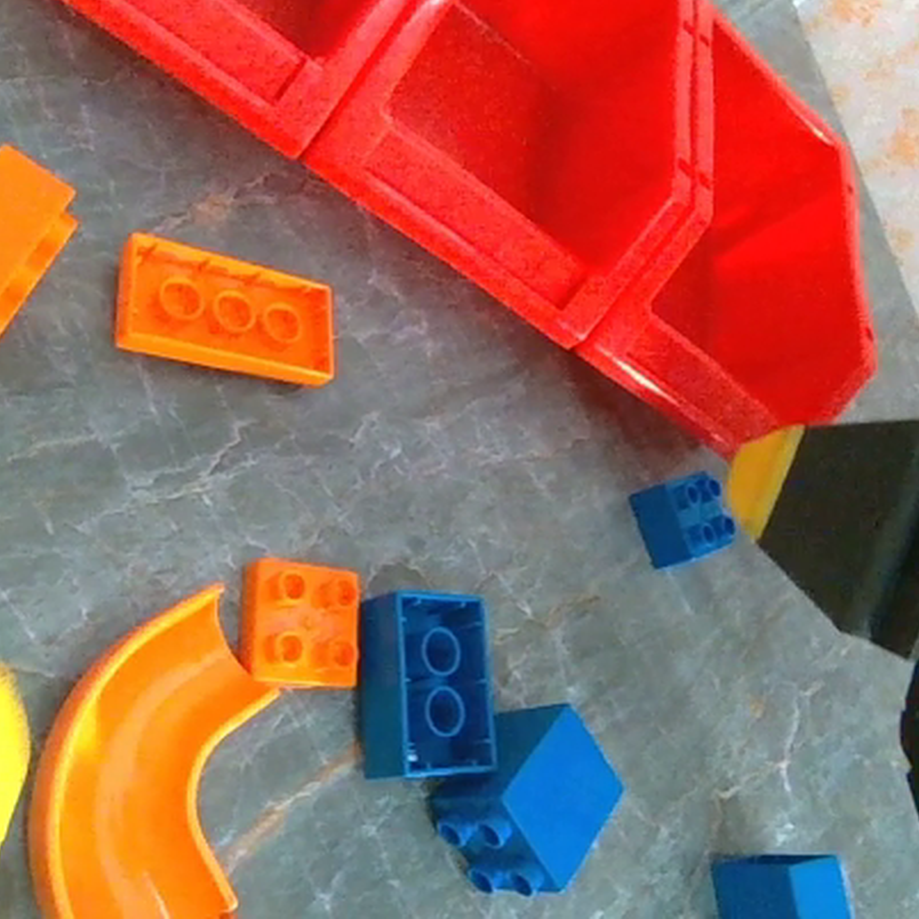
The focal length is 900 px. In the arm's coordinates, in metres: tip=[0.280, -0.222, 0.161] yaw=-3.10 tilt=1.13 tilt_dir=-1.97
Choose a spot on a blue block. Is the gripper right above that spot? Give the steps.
Blue block: at (424, 682)
Going straight down, the gripper lands at: (37, 786)
Error right in the image ≈ 0.098 m
Error up in the image ≈ 0.032 m
Image right, in the arm's axes = (cos(yaw), sin(yaw)) = (cos(-3.10), sin(-3.10)) = (-0.999, -0.042)
Image up, in the arm's axes = (-sin(yaw), cos(yaw)) = (0.042, -0.999)
Move = error right * image right + error up * image up = 0.098 * (-0.999, -0.042) + 0.032 * (0.042, -0.999) = (-0.097, -0.036) m
Target = tip + move = (0.280, -0.222) + (-0.097, -0.036) = (0.183, -0.258) m
Length of the move = sqrt((-0.097)^2 + (-0.036)^2) = 0.103 m
Lined up (within 0.02 m)? 0.103 >= 0.02, so no
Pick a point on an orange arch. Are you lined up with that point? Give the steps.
Orange arch: at (138, 782)
Going straight down, the gripper lands at: (37, 786)
Error right in the image ≈ 0.021 m
Error up in the image ≈ 0.002 m
Image right, in the arm's axes = (cos(yaw), sin(yaw)) = (cos(-3.10), sin(-3.10)) = (-0.999, -0.042)
Image up, in the arm's axes = (-sin(yaw), cos(yaw)) = (0.042, -0.999)
Move = error right * image right + error up * image up = 0.021 * (-0.999, -0.042) + 0.002 * (0.042, -0.999) = (-0.021, -0.003) m
Target = tip + move = (0.280, -0.222) + (-0.021, -0.003) = (0.259, -0.225) m
Length of the move = sqrt((-0.021)^2 + (-0.003)^2) = 0.021 m
Lined up (within 0.02 m)? 0.021 >= 0.02, so no
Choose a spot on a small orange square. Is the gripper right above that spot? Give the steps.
Small orange square: at (298, 622)
Going straight down, the gripper lands at: (37, 786)
Error right in the image ≈ 0.061 m
Error up in the image ≈ 0.044 m
Image right, in the arm's axes = (cos(yaw), sin(yaw)) = (cos(-3.10), sin(-3.10)) = (-0.999, -0.042)
Image up, in the arm's axes = (-sin(yaw), cos(yaw)) = (0.042, -0.999)
Move = error right * image right + error up * image up = 0.061 * (-0.999, -0.042) + 0.044 * (0.042, -0.999) = (-0.059, -0.047) m
Target = tip + move = (0.280, -0.222) + (-0.059, -0.047) = (0.221, -0.269) m
Length of the move = sqrt((-0.059)^2 + (-0.047)^2) = 0.075 m
Lined up (within 0.02 m)? 0.075 >= 0.02, so no
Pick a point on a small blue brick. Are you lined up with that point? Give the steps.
Small blue brick: at (684, 517)
Going straight down, the gripper lands at: (37, 786)
Error right in the image ≈ 0.221 m
Error up in the image ≈ 0.106 m
Image right, in the arm's axes = (cos(yaw), sin(yaw)) = (cos(-3.10), sin(-3.10)) = (-0.999, -0.042)
Image up, in the arm's axes = (-sin(yaw), cos(yaw)) = (0.042, -0.999)
Move = error right * image right + error up * image up = 0.221 * (-0.999, -0.042) + 0.106 * (0.042, -0.999) = (-0.216, -0.115) m
Target = tip + move = (0.280, -0.222) + (-0.216, -0.115) = (0.064, -0.337) m
Length of the move = sqrt((-0.216)^2 + (-0.115)^2) = 0.245 m
Lined up (within 0.02 m)? 0.245 >= 0.02, so no
